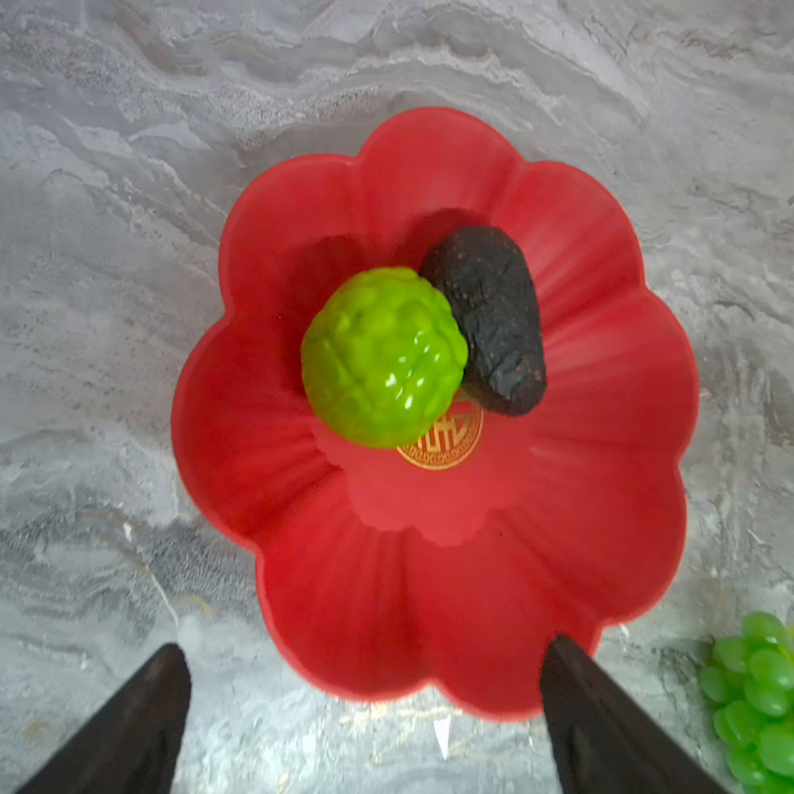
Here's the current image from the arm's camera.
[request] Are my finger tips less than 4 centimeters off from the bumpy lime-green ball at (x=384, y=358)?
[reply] No.
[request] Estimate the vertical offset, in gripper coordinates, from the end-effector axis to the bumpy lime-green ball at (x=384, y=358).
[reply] Up 2.8 centimeters.
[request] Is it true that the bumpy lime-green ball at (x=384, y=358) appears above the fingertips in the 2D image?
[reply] Yes.
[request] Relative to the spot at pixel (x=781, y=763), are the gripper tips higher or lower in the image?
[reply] Higher.
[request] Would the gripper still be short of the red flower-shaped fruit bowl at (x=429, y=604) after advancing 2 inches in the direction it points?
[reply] Yes.
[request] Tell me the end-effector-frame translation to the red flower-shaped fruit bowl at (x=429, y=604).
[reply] Right 3.3 centimeters, down 8.4 centimeters, forward 8.8 centimeters.
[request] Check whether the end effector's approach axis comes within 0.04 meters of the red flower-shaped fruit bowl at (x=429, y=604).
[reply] No.
